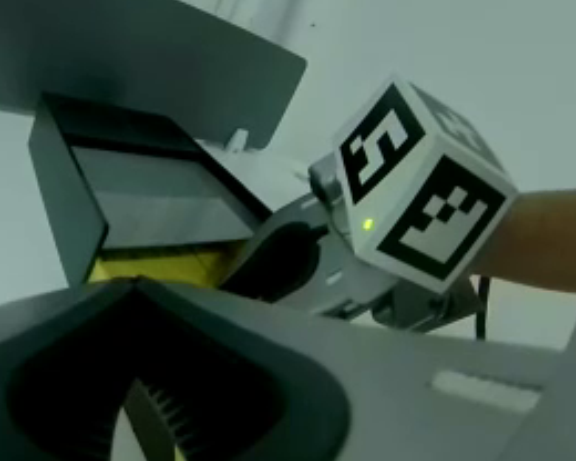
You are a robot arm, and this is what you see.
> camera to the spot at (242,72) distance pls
0.618 metres
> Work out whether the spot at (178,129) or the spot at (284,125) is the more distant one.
The spot at (284,125)
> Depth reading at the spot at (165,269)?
0.306 metres
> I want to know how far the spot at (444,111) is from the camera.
0.184 metres
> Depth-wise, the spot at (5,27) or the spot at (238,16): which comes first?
The spot at (5,27)
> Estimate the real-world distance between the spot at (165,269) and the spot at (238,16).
0.525 metres
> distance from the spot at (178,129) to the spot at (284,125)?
0.524 metres
